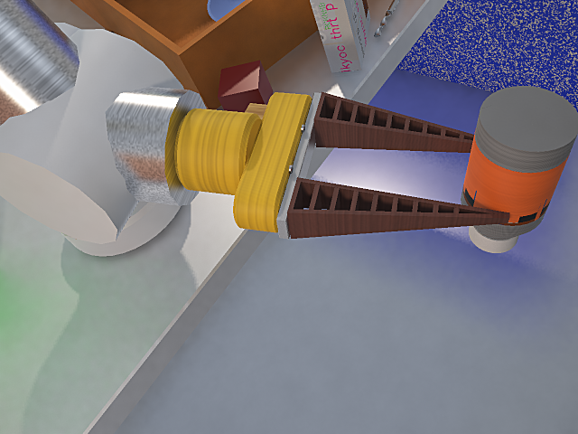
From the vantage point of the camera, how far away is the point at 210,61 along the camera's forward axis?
21.91 inches

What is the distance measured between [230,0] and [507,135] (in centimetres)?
48.0

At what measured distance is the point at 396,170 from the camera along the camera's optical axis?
4.394 ft

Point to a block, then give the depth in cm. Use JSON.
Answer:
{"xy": [244, 87], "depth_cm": 53.5}

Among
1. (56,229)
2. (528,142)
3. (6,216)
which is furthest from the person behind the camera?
(6,216)

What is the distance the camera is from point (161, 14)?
72.2cm

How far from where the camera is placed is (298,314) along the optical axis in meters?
1.199

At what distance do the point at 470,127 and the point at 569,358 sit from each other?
0.574 m

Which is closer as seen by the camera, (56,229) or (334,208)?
(334,208)

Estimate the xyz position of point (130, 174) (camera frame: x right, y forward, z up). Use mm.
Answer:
(-94, 348, 25)

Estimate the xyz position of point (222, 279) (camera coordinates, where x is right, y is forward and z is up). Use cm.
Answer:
(-5.5, 48.7, -5.2)

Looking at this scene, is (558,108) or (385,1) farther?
(385,1)

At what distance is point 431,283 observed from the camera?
3.780 ft

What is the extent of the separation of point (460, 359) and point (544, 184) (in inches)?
32.23

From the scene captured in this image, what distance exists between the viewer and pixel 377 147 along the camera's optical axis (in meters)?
0.367

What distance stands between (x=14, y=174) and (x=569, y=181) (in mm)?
1123

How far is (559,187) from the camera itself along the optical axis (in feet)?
3.909

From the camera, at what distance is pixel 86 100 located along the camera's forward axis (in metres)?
0.343
